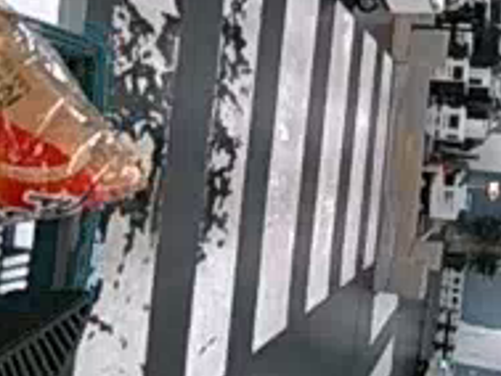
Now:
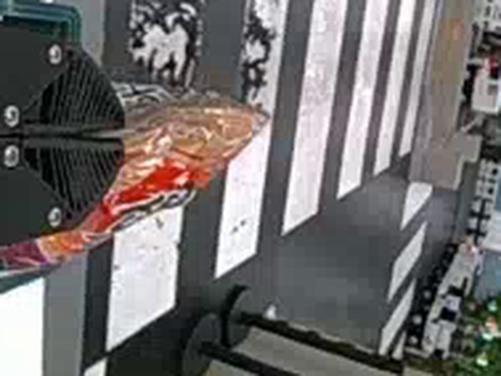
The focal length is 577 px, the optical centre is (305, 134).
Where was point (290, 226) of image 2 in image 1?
[259, 345]
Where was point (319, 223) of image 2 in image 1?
[288, 341]
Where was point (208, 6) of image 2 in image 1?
[174, 114]
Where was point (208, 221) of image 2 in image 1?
[175, 340]
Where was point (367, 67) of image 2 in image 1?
[328, 176]
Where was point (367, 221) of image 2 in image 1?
[335, 336]
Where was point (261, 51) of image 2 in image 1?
[226, 160]
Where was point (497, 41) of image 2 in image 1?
[448, 149]
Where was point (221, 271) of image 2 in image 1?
out of view
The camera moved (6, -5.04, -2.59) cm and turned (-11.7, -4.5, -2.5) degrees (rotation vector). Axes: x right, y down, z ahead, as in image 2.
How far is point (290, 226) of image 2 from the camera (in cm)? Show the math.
Match in image 1: (259, 345)
Lens distortion: small
With the camera's turn undone = (259, 345) rotated by (11.7, 4.5, 2.5) degrees = (300, 217)
Parallax in x = 300 - 290 = 10 px
Pixels from centre = 300 - 305 = -5 px
Depth = (focal length × move right - pixels from centre × move ahead) / parallax = (577 × 6 - (-5) × (-2.59)) / 10 = (3462 - 12.95) / 10 = 3449.05 / 10 = 344.9 cm
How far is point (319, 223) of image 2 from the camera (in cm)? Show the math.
Match in image 1: (288, 341)
Lens distortion: small
With the camera's turn undone = (288, 341) rotated by (11.7, 4.5, 2.5) degrees = (327, 216)
Parallax in x = 327 - 319 = 8 px, too small to triangulate
Estimated depth ≈ 396.2 cm
